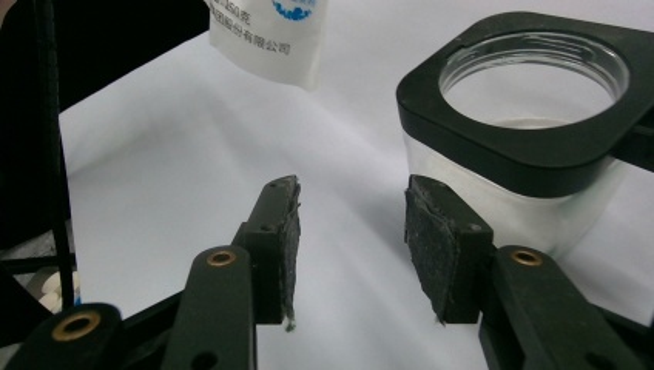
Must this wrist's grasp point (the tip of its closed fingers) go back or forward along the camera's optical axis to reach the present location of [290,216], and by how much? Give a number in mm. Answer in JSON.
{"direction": "back", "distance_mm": 27}

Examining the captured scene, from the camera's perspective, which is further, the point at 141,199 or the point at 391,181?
the point at 141,199

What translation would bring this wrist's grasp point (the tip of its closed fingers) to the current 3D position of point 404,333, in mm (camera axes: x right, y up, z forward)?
(26, -60, 37)

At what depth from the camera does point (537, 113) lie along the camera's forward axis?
0.21 metres

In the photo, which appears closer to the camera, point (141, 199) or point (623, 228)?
point (623, 228)

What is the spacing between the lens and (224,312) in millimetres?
57

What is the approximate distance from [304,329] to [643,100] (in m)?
0.15

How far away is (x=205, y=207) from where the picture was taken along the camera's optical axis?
23.6 centimetres

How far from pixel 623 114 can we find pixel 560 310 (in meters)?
0.07

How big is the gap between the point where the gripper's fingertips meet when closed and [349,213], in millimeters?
87

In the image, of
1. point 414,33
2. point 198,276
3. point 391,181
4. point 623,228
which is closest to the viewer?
point 198,276

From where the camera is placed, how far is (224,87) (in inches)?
13.39

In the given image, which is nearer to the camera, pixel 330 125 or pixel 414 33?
pixel 330 125

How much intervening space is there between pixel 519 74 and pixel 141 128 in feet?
1.10

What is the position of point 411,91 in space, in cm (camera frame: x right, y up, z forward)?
(3.2, 3.5, 12.6)

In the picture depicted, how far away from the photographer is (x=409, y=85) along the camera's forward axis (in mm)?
128

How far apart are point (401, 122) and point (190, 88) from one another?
0.30 meters

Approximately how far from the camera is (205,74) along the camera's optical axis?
36.8 centimetres

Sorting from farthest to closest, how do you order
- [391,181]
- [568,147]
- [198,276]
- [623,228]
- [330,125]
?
[330,125] > [391,181] > [623,228] > [568,147] > [198,276]

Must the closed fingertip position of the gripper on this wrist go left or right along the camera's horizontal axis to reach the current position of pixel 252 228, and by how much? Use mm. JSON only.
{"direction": "left", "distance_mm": 25}

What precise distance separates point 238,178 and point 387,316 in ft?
0.48

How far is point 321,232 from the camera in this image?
0.643 feet

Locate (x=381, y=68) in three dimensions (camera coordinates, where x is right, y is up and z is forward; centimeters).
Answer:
(4.7, 9.9, 28.5)

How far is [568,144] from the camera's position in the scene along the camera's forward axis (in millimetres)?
93

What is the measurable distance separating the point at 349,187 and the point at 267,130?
99 millimetres

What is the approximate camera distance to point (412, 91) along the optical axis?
125 mm

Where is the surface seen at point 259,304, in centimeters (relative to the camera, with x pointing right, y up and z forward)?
(-1.5, -2.7, 7.6)
